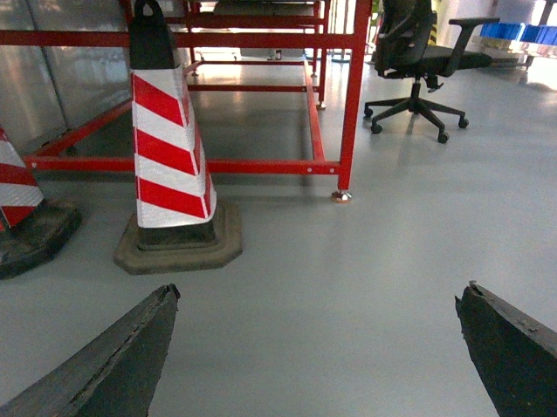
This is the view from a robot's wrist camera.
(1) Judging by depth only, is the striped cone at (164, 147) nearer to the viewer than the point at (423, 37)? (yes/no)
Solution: yes
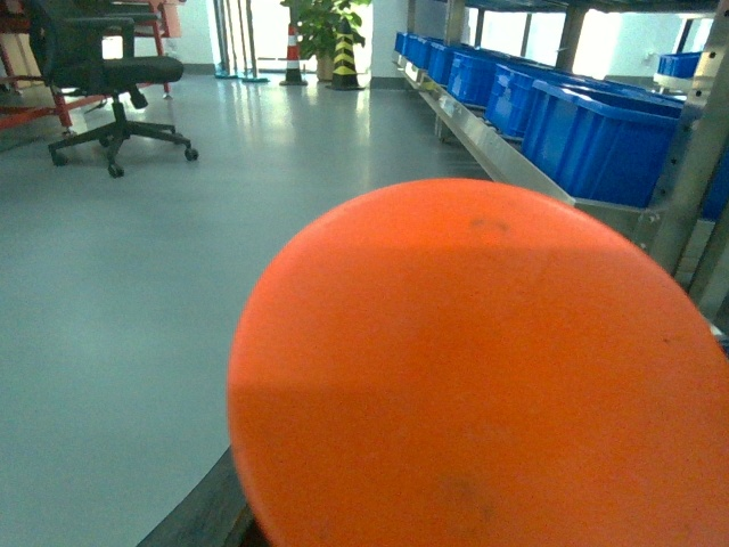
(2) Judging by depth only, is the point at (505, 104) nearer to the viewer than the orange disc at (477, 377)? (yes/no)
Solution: no
